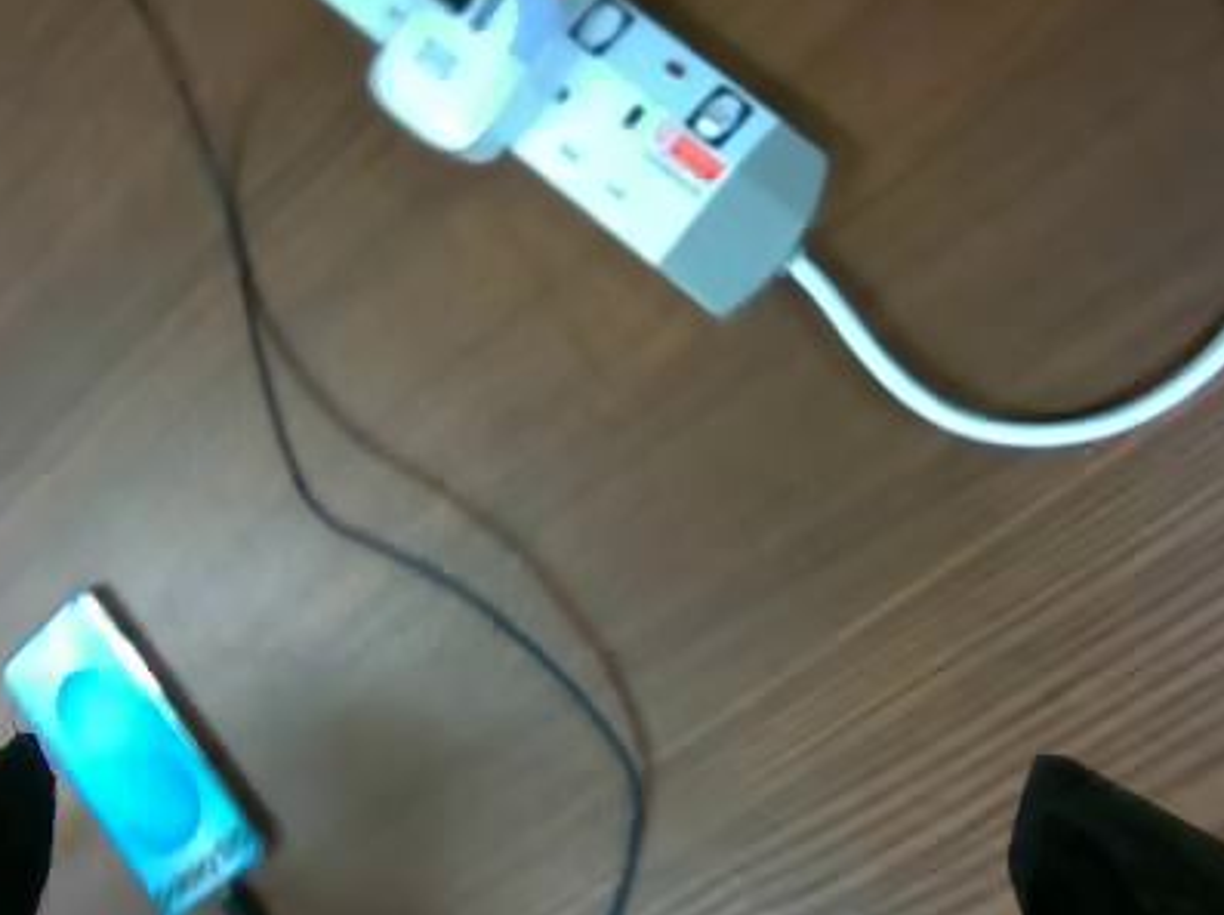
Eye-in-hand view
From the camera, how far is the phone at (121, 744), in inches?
17.8
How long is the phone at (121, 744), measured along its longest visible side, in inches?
5.7
